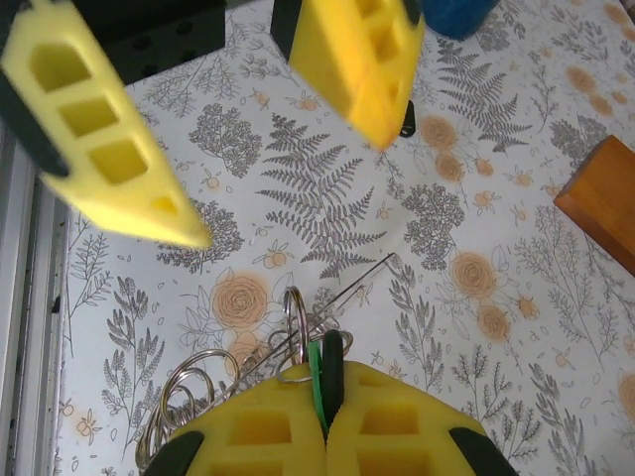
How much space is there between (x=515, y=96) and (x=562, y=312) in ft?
0.802

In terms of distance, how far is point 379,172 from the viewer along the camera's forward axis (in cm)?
34.8

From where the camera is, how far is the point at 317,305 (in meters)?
0.289

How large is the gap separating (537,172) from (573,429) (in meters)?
0.238

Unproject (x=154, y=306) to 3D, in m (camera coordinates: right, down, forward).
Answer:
(-0.113, 0.047, 0.262)

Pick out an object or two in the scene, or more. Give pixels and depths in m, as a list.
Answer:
- green key [315, 382]: 0.075 m

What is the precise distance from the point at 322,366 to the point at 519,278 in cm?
31.5

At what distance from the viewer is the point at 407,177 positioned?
1.160ft

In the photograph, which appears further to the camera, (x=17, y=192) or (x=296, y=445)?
(x=17, y=192)

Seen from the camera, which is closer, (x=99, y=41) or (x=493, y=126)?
(x=99, y=41)

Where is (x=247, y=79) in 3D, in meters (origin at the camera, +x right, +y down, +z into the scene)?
(-0.067, -0.146, 0.356)

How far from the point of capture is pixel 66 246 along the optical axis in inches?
10.47

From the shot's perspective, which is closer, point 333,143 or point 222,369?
point 222,369

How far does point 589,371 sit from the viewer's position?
319 mm

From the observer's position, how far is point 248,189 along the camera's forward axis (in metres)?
0.313

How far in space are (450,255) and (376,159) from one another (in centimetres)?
10.8

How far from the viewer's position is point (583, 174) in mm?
384

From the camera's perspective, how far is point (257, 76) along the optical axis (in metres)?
0.360
